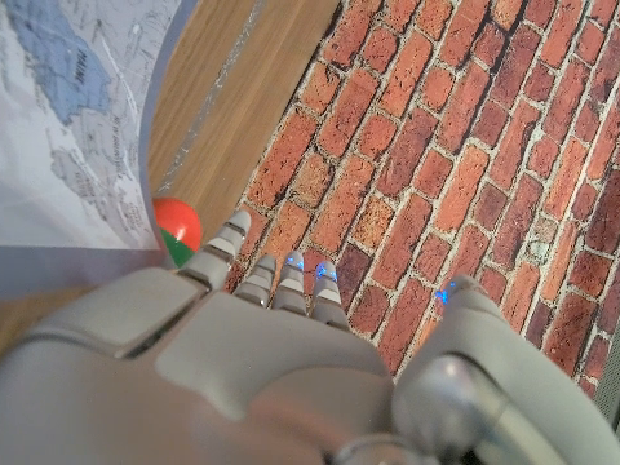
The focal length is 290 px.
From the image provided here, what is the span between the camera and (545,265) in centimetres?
59.0

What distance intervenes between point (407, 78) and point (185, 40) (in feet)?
1.665

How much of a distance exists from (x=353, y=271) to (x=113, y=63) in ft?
1.488

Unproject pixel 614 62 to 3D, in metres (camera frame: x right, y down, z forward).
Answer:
(0.704, -0.362, 0.653)

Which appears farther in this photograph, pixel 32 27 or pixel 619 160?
pixel 619 160

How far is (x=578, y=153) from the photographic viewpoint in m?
0.623

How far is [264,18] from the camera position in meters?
0.312

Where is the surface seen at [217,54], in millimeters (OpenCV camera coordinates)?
(-80, -143, 259)

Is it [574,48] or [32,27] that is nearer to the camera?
[32,27]

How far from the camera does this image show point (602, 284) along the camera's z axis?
58.5 cm

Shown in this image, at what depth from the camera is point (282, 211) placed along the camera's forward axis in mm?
543

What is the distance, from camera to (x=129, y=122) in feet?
0.578

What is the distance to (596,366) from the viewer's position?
560 millimetres

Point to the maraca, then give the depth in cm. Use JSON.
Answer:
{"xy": [176, 226], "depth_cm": 22.7}

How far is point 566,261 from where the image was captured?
1.981 ft

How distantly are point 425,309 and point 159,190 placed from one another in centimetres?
49.2

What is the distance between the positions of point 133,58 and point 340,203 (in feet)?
1.364

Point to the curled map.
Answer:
(17, 116)

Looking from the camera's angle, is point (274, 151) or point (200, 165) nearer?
point (200, 165)
